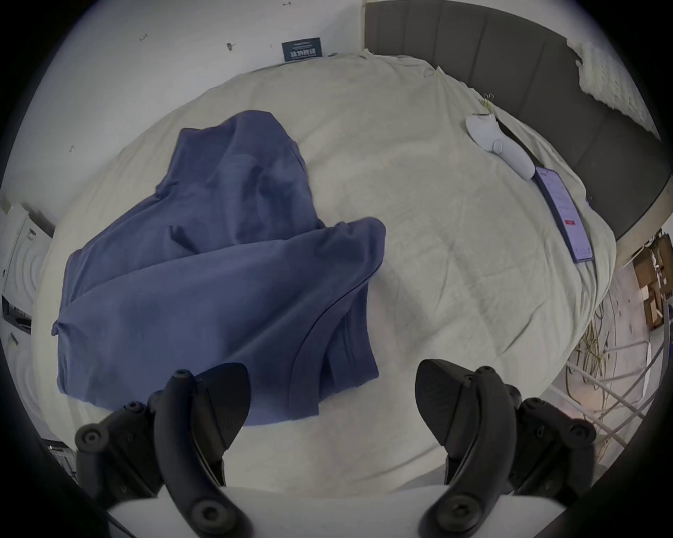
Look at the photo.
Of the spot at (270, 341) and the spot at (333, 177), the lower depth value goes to the spot at (270, 341).
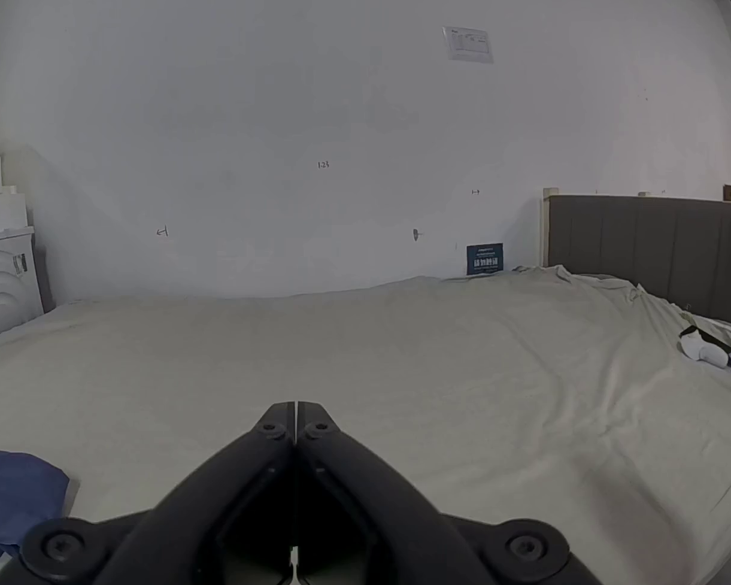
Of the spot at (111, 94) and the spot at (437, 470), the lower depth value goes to the spot at (437, 470).
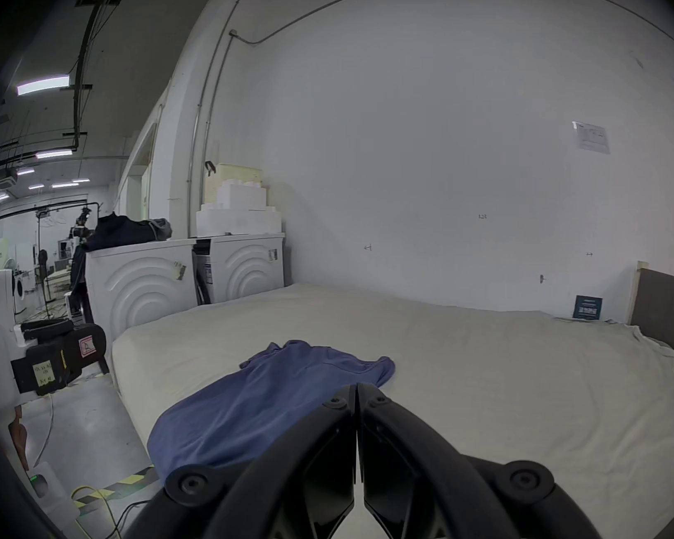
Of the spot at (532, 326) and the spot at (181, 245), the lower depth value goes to the spot at (532, 326).
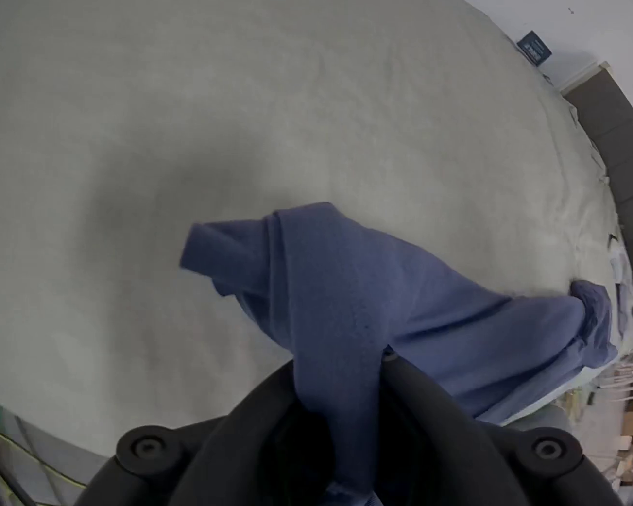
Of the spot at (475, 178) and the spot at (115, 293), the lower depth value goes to the spot at (115, 293).
